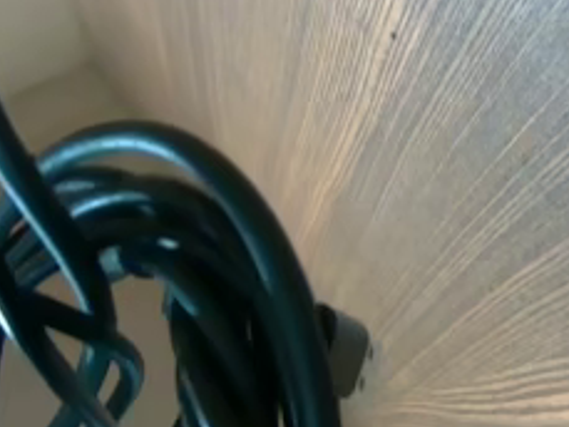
In terms of distance to the camera, between the spot at (259, 373) and the spot at (316, 93) the larger belongs to the spot at (316, 93).
The distance from the camera to the spot at (232, 13) comes out to 412 millimeters.
The spot at (40, 83) and the spot at (306, 165) differ in depth, and the closer of them is the spot at (306, 165).
